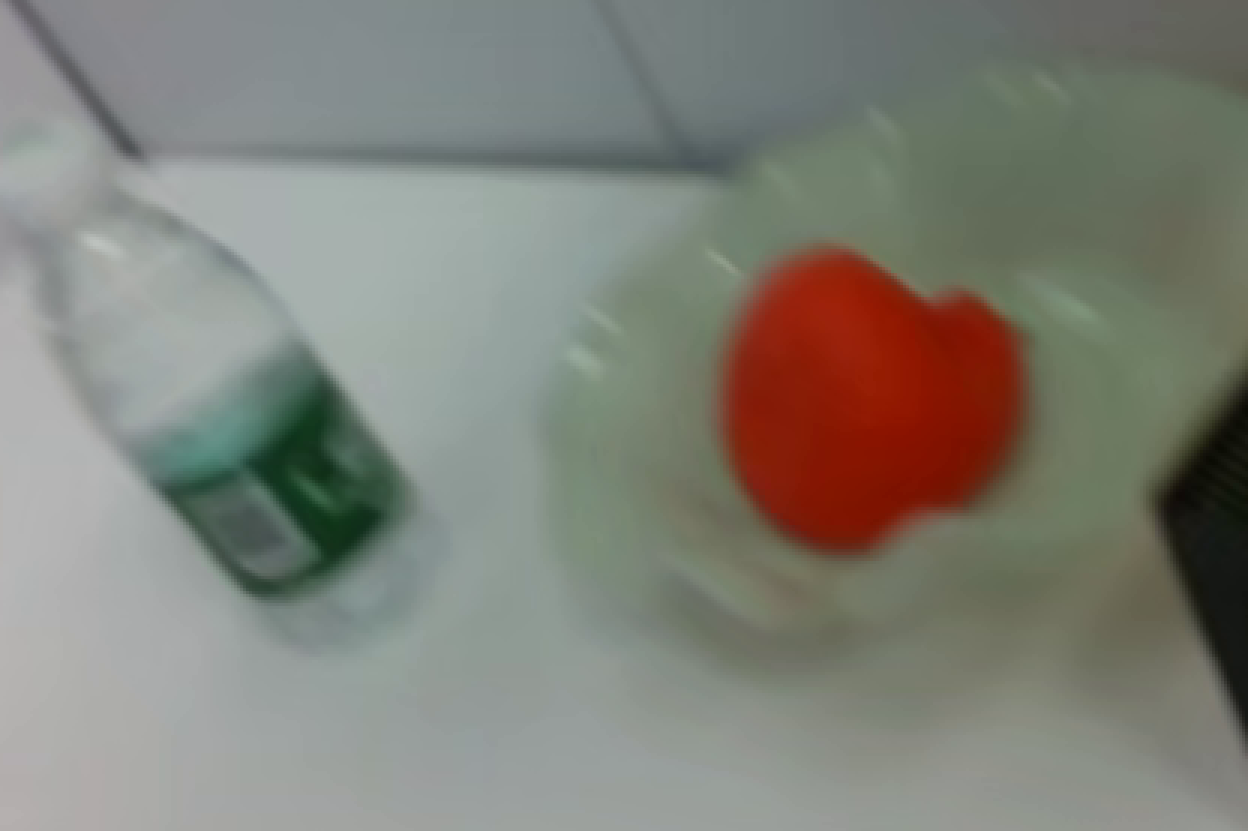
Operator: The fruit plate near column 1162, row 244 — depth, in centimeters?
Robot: around 51.5 cm
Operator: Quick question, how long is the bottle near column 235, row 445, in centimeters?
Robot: around 17.3 cm
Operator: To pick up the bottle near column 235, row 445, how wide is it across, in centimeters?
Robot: around 6.0 cm
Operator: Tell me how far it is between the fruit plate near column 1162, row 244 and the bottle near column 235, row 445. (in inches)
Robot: around 10.5 in
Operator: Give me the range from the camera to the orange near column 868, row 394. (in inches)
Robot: around 18.2 in
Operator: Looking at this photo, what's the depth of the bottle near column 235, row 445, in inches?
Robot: around 20.1 in
